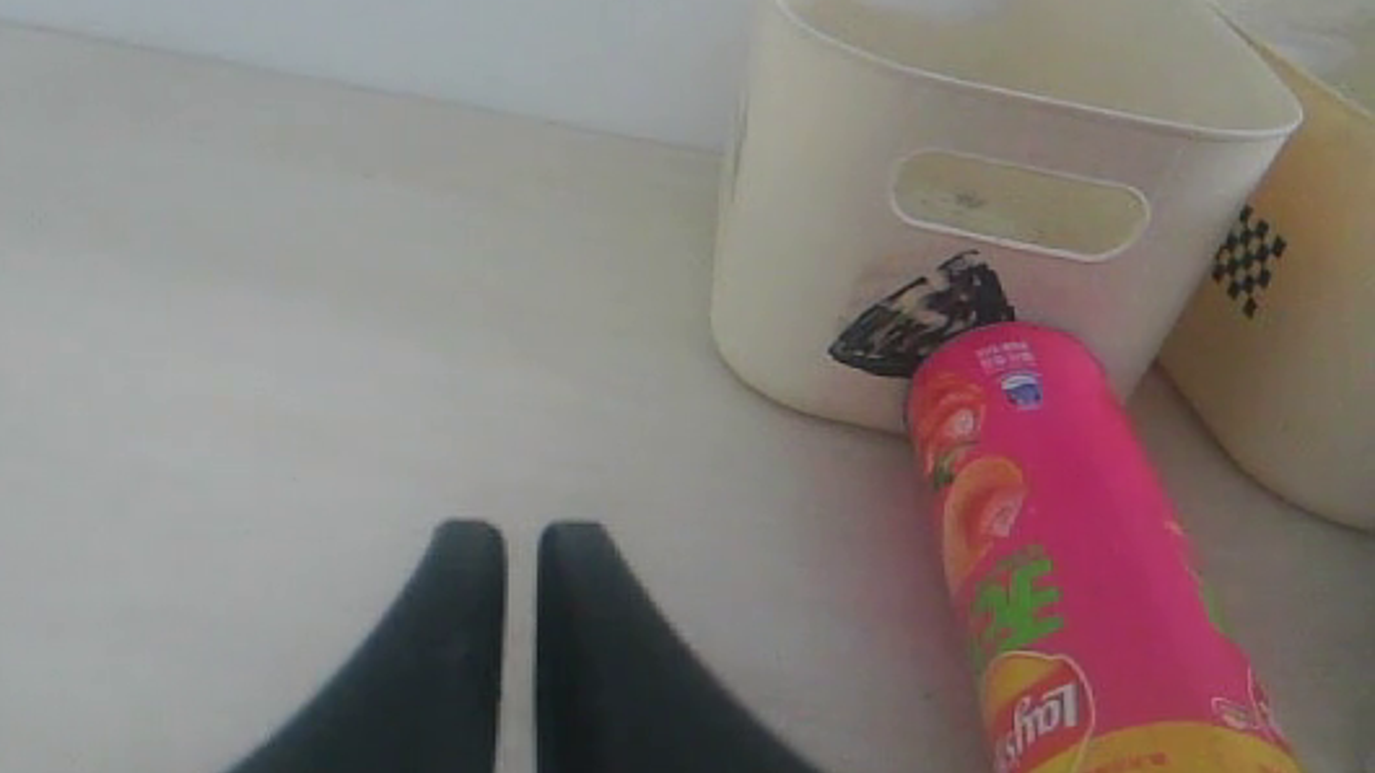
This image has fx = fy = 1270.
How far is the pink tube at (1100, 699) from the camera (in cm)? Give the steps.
Real span ≈ 6.2 cm
Edges: (993, 756), (1223, 636)
Span in the image = √((1223 - 993)² + (756 - 636)²) = 259 px
Depth = focal length × real span / span in the image = 1270 × 6.2 / 259 = 30.4 cm
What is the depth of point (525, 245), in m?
0.559
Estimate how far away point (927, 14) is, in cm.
62.0
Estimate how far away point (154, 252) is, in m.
0.504
